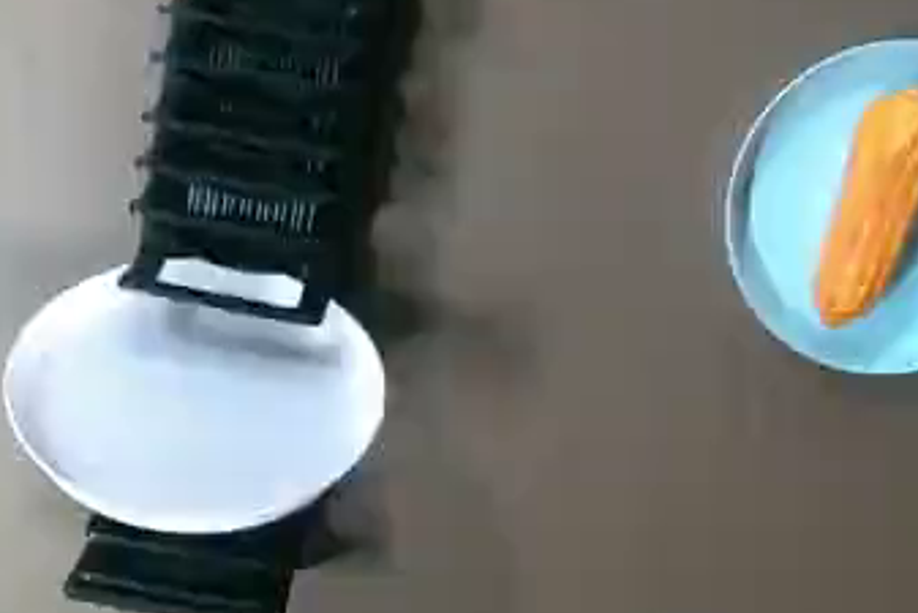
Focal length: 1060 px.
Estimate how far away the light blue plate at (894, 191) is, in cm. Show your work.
Physical size: about 18.7 cm
Edges: (894, 39), (894, 371)
Size in pixels = 371 - 39 = 332 px
Distance = focal length * physical size / size in pixels = 1060 * 18.7 / 332 = 59.7 cm
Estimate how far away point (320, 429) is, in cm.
52.9
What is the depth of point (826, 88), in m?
0.581
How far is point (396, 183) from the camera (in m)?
0.600
